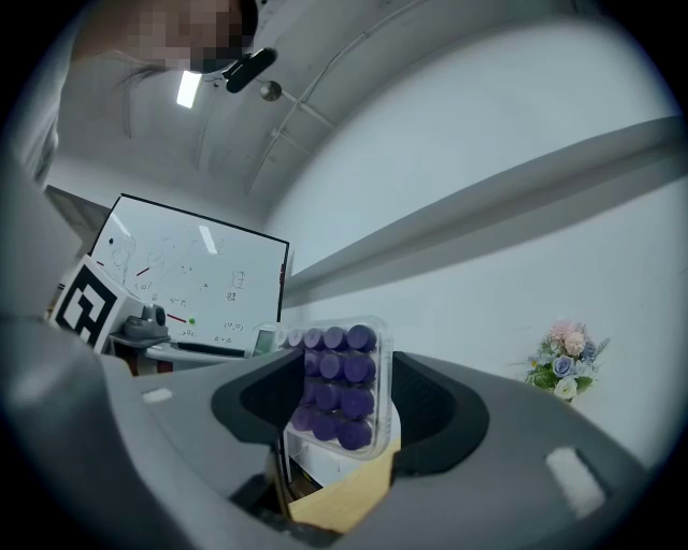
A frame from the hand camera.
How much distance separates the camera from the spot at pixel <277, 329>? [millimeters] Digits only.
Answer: 128
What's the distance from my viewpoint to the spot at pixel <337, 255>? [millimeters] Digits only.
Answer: 743
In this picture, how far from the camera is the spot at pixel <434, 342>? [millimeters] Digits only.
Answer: 464
